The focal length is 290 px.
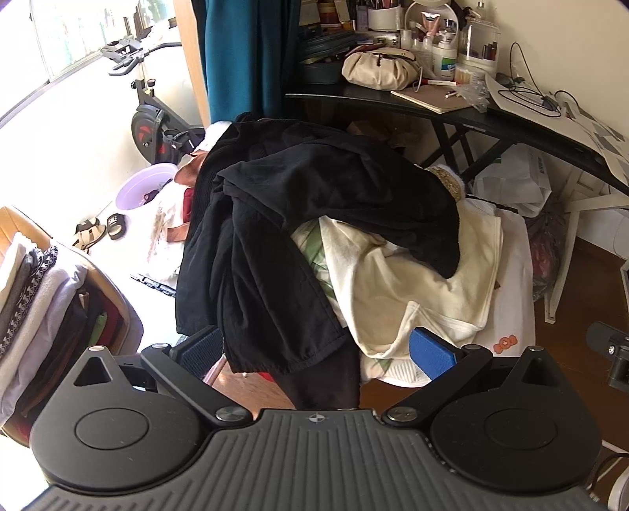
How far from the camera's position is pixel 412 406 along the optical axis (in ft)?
0.211

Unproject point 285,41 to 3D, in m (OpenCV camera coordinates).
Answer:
(-0.085, -0.615, 0.656)

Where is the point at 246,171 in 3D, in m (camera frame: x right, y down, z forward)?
(-0.130, -0.165, 0.523)

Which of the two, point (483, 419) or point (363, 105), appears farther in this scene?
point (363, 105)

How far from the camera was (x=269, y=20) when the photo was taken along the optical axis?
0.562 m

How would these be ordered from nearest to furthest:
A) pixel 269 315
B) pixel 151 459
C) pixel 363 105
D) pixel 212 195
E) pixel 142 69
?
pixel 151 459, pixel 269 315, pixel 212 195, pixel 363 105, pixel 142 69

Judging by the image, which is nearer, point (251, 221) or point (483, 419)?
point (483, 419)

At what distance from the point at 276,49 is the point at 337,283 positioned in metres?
0.646

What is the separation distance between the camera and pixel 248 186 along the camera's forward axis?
0.497m

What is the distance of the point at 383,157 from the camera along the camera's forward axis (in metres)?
0.542

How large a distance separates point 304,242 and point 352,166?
0.556 feet

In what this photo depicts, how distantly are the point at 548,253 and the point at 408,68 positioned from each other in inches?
34.30

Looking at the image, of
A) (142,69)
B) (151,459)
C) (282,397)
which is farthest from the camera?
(142,69)

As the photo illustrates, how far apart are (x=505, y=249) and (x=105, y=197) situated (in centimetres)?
221.2

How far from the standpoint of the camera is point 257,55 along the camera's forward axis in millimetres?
640

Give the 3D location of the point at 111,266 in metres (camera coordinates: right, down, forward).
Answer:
(-1.095, 0.033, 1.301)

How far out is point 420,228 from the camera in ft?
1.696

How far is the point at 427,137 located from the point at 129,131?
6.130 ft

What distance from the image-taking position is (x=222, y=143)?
0.629m

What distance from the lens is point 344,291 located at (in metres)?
0.472

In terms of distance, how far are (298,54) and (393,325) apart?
79.1cm

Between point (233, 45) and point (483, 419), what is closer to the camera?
point (483, 419)

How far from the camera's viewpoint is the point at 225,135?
0.634 metres
